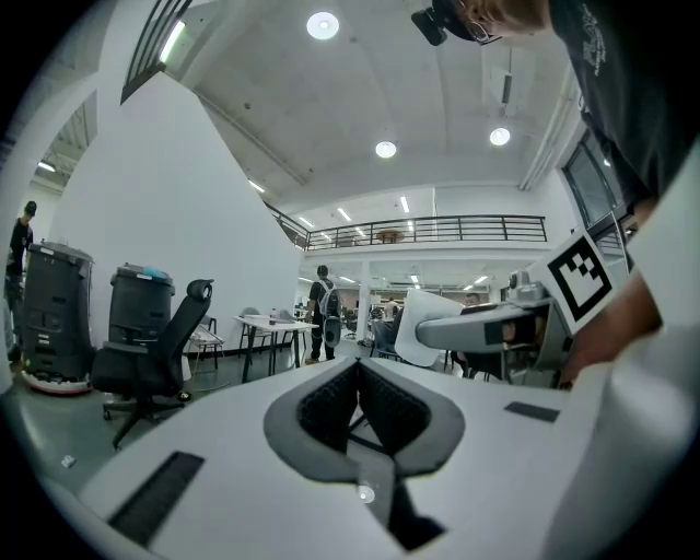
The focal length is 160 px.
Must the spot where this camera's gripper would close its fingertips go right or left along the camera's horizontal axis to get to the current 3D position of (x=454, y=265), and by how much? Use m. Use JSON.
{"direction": "right", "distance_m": 2.910}

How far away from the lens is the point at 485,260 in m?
3.613

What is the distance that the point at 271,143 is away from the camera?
174.80 inches

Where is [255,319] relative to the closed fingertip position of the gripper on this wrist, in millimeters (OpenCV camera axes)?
(-929, 334, 1308)

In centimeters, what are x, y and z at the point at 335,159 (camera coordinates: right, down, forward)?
(-61.5, -432.8, 516.4)

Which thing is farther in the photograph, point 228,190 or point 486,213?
point 486,213

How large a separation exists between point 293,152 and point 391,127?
11.233 feet

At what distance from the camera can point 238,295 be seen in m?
2.269

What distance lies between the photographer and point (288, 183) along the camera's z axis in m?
6.375

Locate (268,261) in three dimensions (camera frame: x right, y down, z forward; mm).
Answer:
(-1535, -318, 2830)

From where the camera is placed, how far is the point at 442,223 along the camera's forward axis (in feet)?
14.264

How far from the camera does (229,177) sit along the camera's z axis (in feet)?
6.356

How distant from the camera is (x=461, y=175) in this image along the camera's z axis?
414.5 centimetres

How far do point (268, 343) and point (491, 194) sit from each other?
727.9 centimetres

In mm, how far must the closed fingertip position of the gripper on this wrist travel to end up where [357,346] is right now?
4287

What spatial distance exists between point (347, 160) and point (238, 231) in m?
4.837

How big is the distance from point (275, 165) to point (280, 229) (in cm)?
442.6

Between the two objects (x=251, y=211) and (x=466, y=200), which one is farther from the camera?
(x=466, y=200)

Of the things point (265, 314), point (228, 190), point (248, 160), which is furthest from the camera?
point (248, 160)

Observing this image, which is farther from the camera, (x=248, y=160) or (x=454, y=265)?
(x=248, y=160)

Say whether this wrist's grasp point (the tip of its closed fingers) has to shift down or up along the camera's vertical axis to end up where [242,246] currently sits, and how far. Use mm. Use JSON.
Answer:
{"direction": "up", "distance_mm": 572}

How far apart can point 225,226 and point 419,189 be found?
609.3cm

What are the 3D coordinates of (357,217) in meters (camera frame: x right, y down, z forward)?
(0.237, -3.112, 7.951)

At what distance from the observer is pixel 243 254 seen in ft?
7.651

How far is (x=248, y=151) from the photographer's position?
14.868ft

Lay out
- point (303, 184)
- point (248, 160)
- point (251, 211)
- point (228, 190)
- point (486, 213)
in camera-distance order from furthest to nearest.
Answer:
point (303, 184)
point (248, 160)
point (486, 213)
point (251, 211)
point (228, 190)

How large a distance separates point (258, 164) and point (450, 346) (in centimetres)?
782.9
